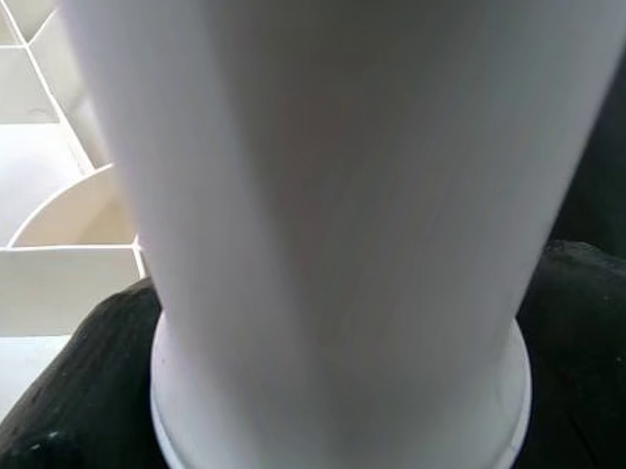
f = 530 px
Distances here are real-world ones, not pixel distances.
(1) distance from pixel column 53, row 386 to pixel column 446, row 116? Tell me briefly.
Solution: Somewhere around 52 mm.
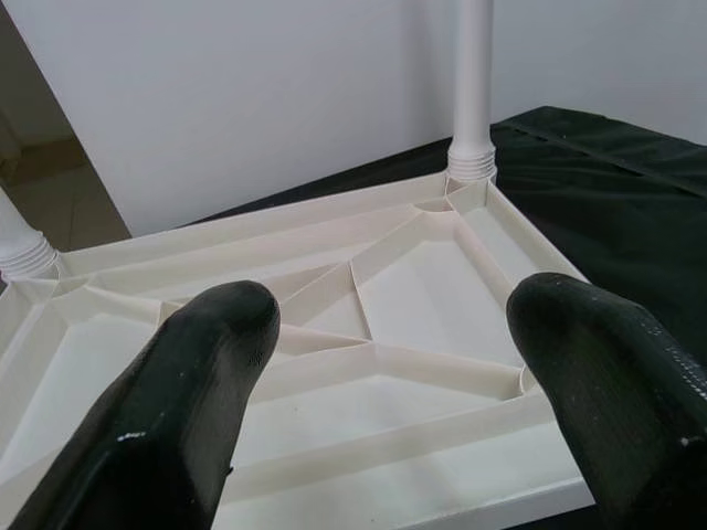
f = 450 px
(2) distance from pixel column 318, row 205 to pixel column 235, row 161? Tell me briefly.
Solution: Somewhere around 156 mm.
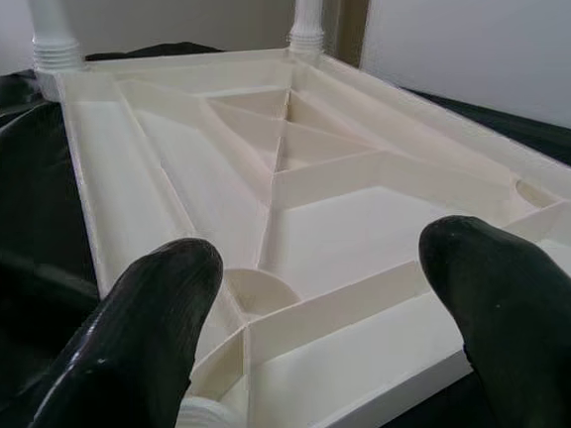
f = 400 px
(3) distance from pixel column 281, row 418 to pixel column 466, row 219? Tell me briefly.
Solution: Somewhere around 90 mm.
